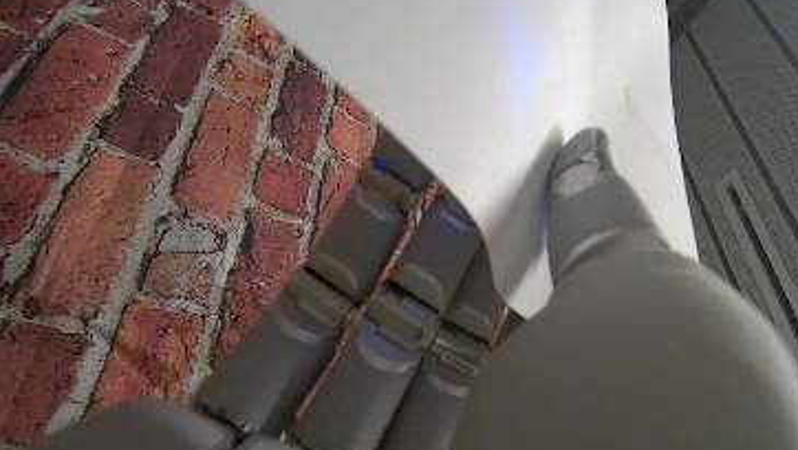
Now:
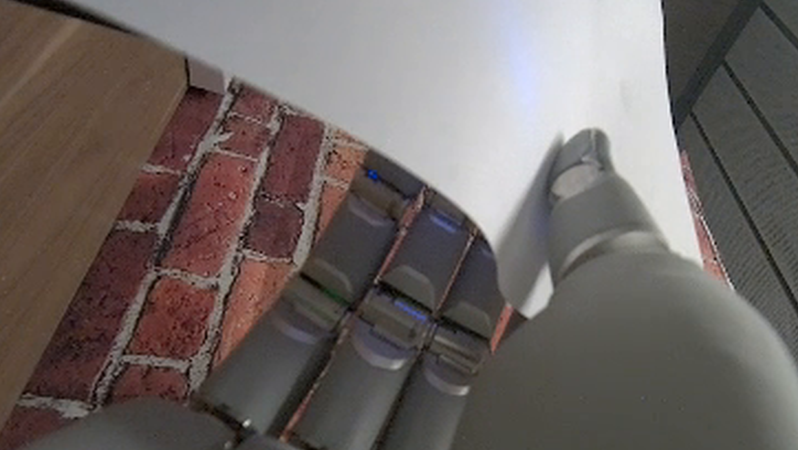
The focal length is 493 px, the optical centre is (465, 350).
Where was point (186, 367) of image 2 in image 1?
[1, 255]
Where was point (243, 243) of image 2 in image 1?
[99, 133]
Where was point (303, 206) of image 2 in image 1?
[181, 108]
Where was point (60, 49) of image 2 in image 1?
out of view
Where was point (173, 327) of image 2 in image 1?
out of view
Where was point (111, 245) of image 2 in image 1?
out of view
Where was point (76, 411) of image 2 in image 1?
out of view
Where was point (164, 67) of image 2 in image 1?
out of view
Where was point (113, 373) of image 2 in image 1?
out of view
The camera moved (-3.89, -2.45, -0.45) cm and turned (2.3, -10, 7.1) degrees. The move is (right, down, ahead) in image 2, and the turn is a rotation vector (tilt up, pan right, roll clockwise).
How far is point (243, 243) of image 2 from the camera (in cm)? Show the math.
In image 1: (99, 133)
Lens distortion: small, but non-square pixels can throw off triangulation
Depth ~ 52.9 cm
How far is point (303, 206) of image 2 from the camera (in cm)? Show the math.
In image 1: (181, 108)
Lens distortion: small, but non-square pixels can throw off triangulation
Depth ~ 59.3 cm
